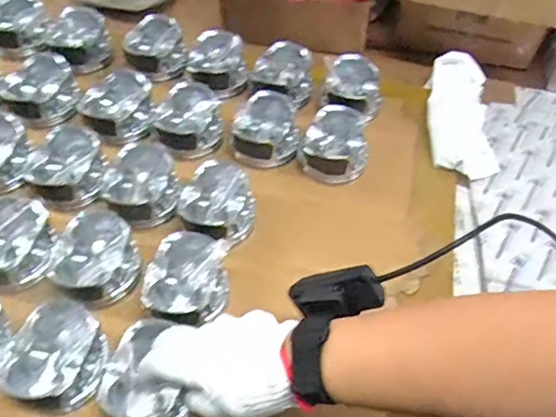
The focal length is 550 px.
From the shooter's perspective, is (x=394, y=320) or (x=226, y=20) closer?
(x=394, y=320)

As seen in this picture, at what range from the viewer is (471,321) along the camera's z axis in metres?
0.316

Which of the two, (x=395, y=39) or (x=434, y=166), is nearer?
(x=434, y=166)

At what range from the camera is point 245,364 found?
405mm

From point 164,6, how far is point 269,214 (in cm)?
44.9

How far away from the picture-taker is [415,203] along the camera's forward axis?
62.2cm

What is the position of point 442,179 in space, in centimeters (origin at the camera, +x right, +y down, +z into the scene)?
(19.1, -3.4, 63.1)

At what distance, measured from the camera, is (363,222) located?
62.1cm

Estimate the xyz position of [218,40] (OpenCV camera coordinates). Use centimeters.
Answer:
(-7.9, -22.3, 73.5)

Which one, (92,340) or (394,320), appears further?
(92,340)

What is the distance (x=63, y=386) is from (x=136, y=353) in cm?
5.8

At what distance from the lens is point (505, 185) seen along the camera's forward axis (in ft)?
2.073

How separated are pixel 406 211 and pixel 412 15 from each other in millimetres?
291

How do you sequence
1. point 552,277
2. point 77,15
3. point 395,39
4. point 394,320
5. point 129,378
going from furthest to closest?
point 395,39
point 77,15
point 552,277
point 129,378
point 394,320

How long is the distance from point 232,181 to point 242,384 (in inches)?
8.77

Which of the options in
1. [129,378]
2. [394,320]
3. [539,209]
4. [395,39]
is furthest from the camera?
[395,39]

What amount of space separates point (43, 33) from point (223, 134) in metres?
0.286

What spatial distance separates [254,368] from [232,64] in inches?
16.22

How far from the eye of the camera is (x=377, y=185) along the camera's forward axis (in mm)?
630

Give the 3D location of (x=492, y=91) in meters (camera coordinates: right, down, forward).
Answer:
(0.294, -0.161, 0.738)

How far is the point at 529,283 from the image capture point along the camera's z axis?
1.814 ft

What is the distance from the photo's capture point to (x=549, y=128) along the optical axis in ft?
2.246

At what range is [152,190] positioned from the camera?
0.559 meters
